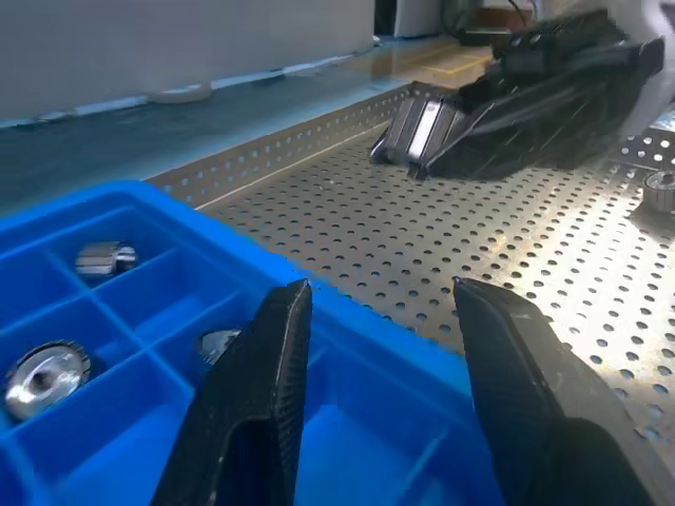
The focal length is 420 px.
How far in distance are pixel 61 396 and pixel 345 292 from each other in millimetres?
158

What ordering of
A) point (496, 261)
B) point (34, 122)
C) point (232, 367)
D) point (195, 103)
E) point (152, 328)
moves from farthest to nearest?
1. point (195, 103)
2. point (34, 122)
3. point (496, 261)
4. point (152, 328)
5. point (232, 367)

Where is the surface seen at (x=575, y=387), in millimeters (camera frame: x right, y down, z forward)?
(38, 22, 66)

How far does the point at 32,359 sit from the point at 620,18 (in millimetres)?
274

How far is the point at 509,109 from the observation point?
5.79 inches

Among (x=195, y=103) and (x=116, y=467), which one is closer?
(x=116, y=467)

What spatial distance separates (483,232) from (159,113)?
1.506 feet

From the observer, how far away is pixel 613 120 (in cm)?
15.9

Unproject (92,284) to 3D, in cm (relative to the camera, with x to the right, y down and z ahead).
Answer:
(-13.8, 1.7, 22.9)

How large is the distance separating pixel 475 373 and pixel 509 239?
0.823ft

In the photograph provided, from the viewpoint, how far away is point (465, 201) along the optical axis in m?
0.367

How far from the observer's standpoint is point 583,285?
271 mm

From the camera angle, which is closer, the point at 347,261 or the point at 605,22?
the point at 605,22

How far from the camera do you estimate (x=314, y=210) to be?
1.160ft

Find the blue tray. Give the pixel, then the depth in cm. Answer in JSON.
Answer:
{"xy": [128, 221], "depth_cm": 25.1}

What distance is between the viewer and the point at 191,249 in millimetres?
224

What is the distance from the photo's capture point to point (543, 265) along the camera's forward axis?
0.949 ft

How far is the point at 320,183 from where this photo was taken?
39.3 cm
